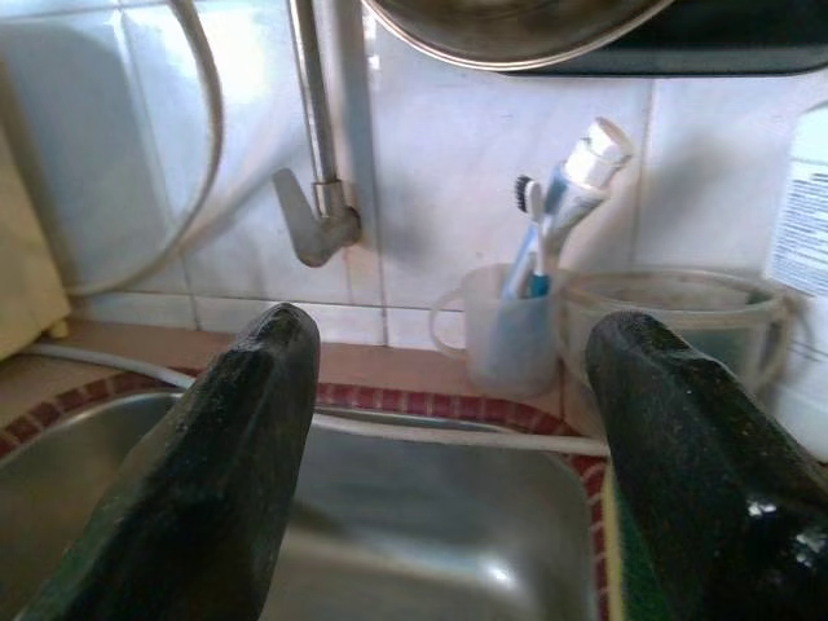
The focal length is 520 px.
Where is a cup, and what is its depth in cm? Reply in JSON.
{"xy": [510, 355], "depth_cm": 35.5}
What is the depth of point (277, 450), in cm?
7.3
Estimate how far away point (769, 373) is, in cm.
29.1
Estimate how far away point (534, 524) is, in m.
0.347
